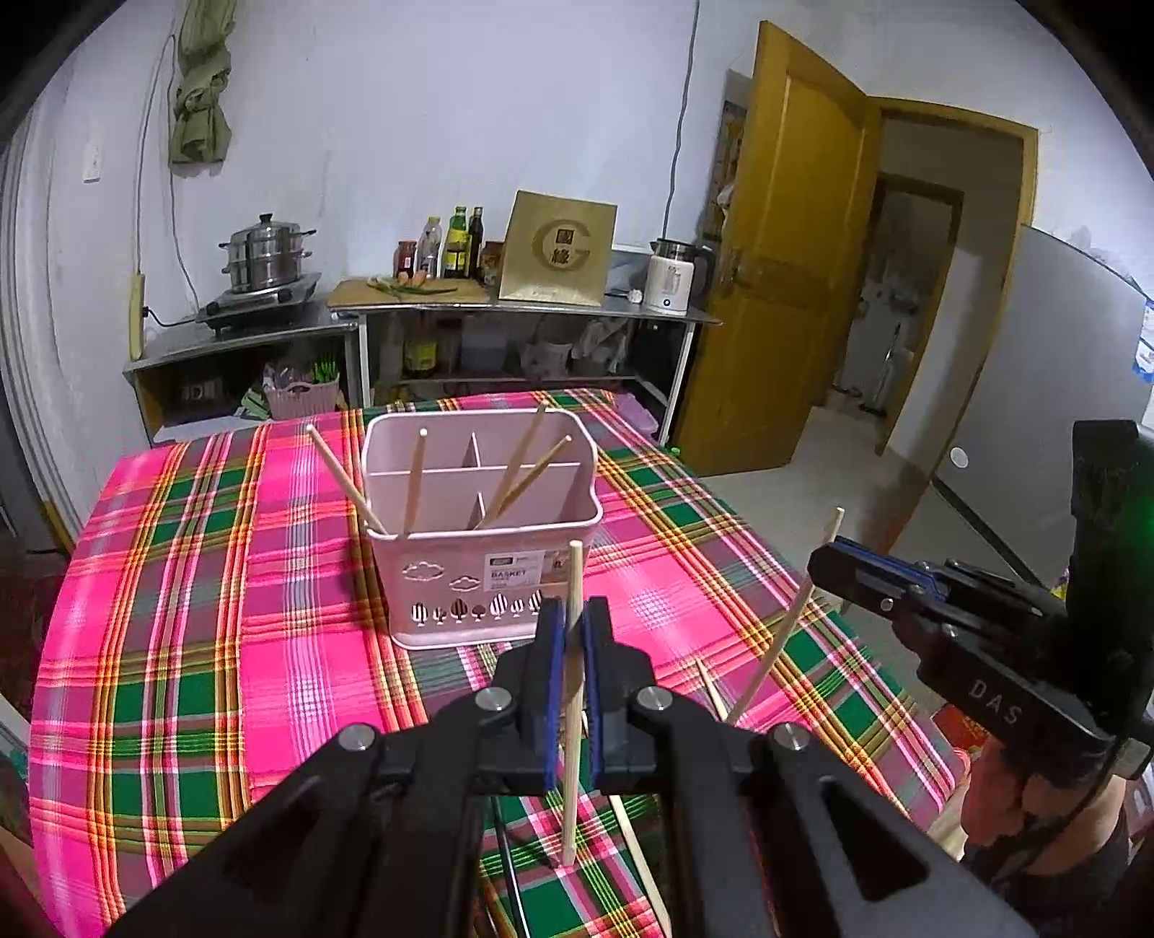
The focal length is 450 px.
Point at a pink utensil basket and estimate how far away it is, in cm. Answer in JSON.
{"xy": [454, 584], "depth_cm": 27.4}
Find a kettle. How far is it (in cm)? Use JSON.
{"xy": [671, 271], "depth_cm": 118.7}
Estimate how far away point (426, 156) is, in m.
1.093
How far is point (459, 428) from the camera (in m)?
0.309
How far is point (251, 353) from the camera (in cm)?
100.4
